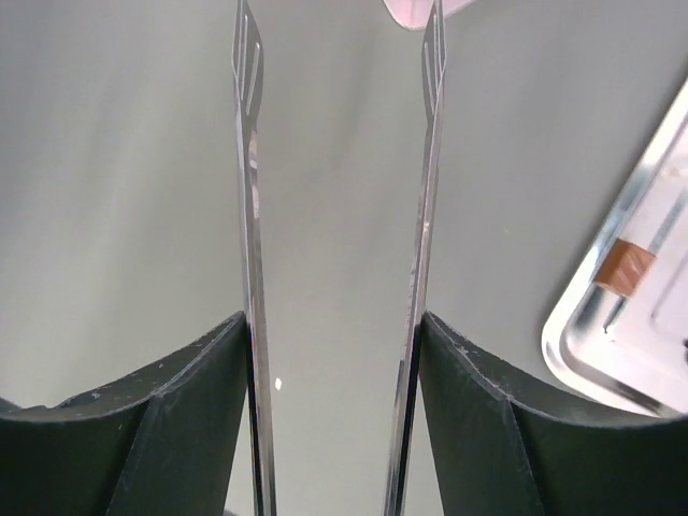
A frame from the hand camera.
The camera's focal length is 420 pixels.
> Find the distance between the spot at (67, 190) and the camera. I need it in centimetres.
The estimated depth of the spot at (67, 190) from the camera is 33.3 centimetres.
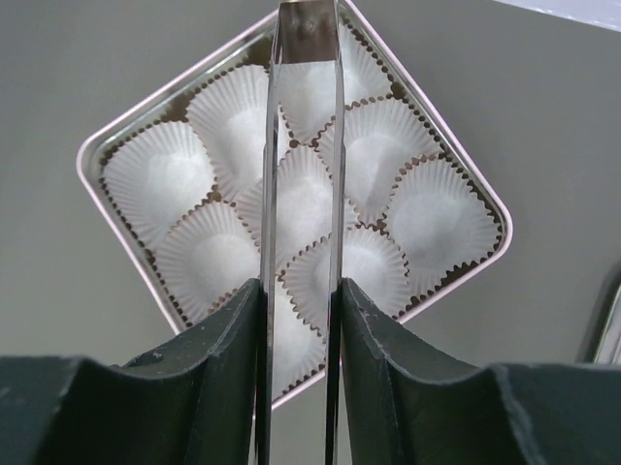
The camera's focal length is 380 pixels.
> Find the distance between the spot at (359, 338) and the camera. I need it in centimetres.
The estimated depth of the spot at (359, 338) from the camera is 9.3 centimetres.
